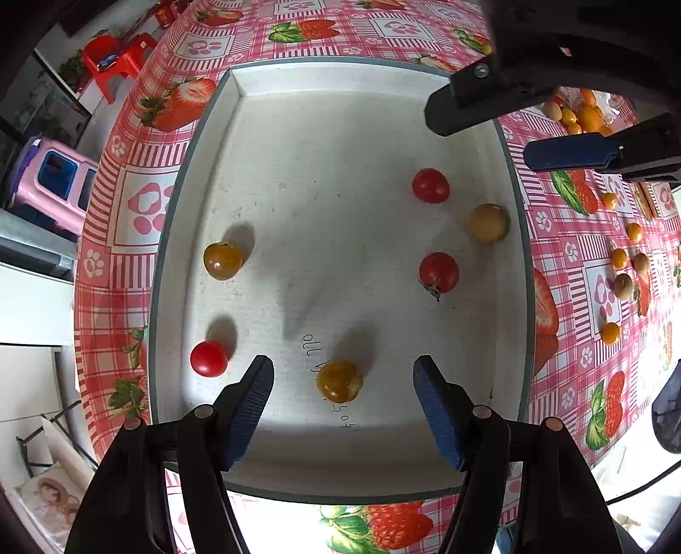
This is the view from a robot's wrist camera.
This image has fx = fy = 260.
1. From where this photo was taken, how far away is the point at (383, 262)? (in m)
roughly 0.153m
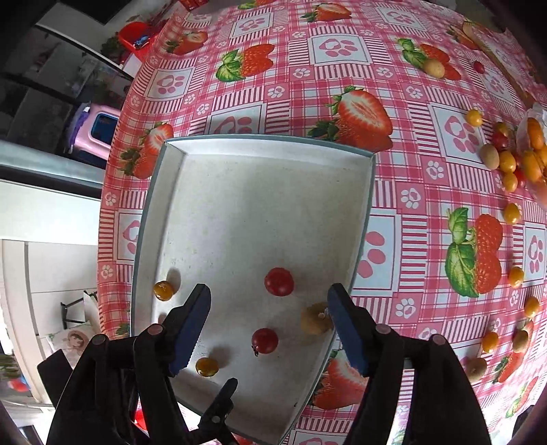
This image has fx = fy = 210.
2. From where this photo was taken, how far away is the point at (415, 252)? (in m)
roughly 0.146m
